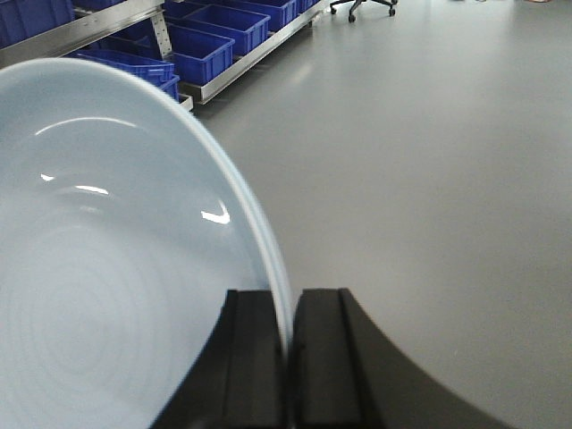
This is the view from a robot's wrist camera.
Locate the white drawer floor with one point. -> not in view
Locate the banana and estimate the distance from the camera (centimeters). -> no banana in view
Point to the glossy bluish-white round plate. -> (108,269)
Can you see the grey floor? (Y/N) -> Y
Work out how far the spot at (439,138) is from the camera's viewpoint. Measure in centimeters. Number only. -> 206
